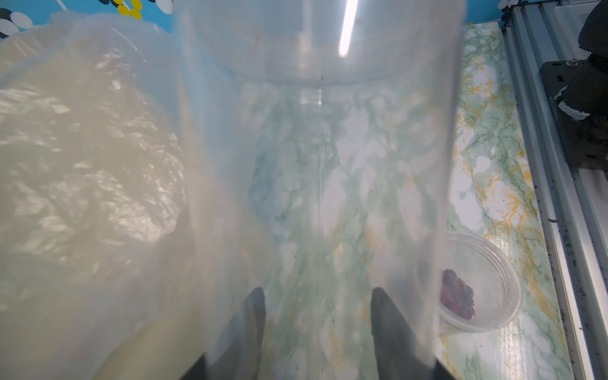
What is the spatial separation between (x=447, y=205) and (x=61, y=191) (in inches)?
13.36

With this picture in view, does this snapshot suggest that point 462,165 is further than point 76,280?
Yes

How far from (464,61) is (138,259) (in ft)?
1.836

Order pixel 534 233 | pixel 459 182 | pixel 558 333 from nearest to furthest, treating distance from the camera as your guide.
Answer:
pixel 558 333
pixel 534 233
pixel 459 182

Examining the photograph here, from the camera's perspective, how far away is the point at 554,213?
0.250 meters

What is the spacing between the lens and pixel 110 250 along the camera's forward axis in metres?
0.081

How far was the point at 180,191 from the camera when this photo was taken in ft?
0.307

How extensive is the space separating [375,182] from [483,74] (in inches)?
11.63

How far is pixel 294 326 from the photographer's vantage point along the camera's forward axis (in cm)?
23.9

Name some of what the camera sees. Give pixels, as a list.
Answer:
- clear jar (318, 164)

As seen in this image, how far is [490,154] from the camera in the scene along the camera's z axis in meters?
0.305

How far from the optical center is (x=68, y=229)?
7.5cm

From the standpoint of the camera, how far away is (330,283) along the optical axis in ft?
0.884

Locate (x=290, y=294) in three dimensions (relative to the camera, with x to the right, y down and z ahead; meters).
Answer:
(-0.028, 0.130, 0.256)

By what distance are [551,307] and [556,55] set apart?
0.410 metres

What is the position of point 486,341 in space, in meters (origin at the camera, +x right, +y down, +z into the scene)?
(0.164, 0.147, 0.204)

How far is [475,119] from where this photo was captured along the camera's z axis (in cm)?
34.5

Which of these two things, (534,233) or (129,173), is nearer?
(129,173)
